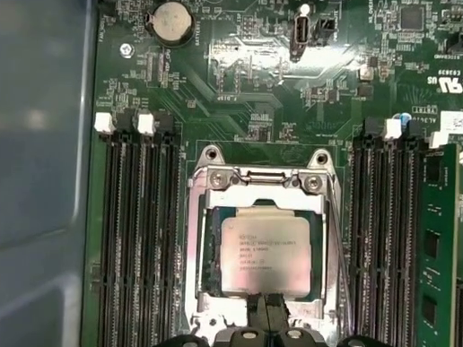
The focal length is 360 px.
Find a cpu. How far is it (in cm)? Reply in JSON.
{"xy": [264, 253], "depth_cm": 17.1}
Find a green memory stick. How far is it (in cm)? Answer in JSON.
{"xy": [432, 258], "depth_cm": 16.0}
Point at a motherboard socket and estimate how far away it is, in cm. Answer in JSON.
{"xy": [198, 240], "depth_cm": 17.8}
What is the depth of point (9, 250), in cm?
12.8
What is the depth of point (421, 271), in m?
0.170
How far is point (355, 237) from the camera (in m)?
0.176
